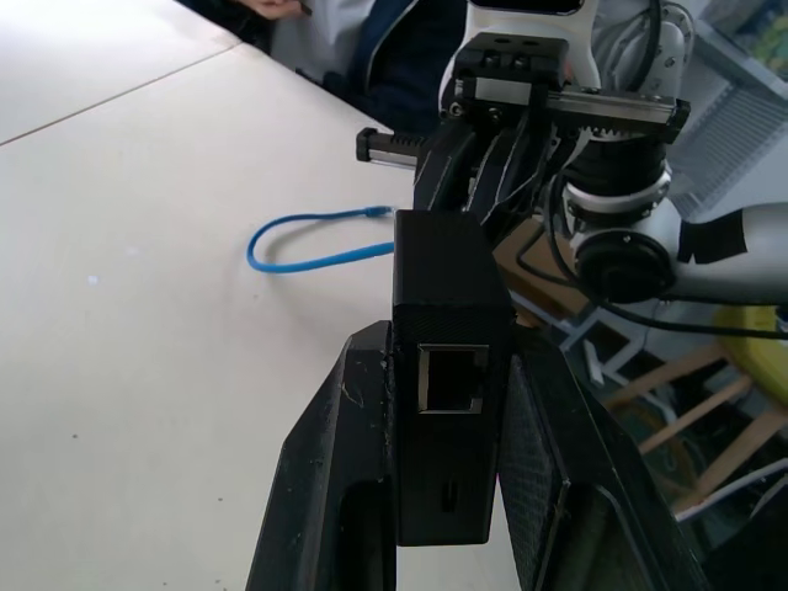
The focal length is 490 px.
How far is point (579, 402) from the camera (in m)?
0.069
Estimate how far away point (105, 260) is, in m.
0.287
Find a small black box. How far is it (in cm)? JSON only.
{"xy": [446, 371], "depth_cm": 8.1}
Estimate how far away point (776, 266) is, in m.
0.294
